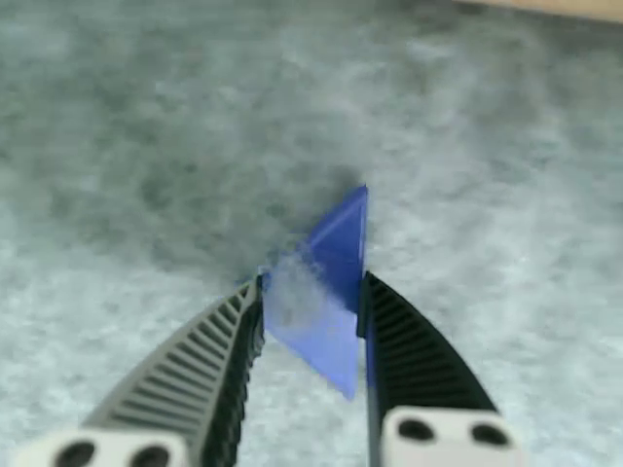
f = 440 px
Input: depth check: point column 337, row 254 beyond point column 509, row 375? (Y/N)
Output: N
Input: Which has the larger distance to the camera, point column 203, row 66 or point column 448, row 434?
Output: point column 203, row 66
Input: Estimate depth: point column 133, row 248.
Output: 119 millimetres
Input: How far does the camera sit from point column 517, row 139?
Output: 114 millimetres
Input: Q: distance between point column 517, row 139 and point column 448, row 434?
Output: 77 millimetres
Input: I want to know how far point column 168, row 403 is from the camera.
Output: 82 millimetres
Input: Point column 509, row 375 is how far from point column 337, row 254?
Output: 77 millimetres
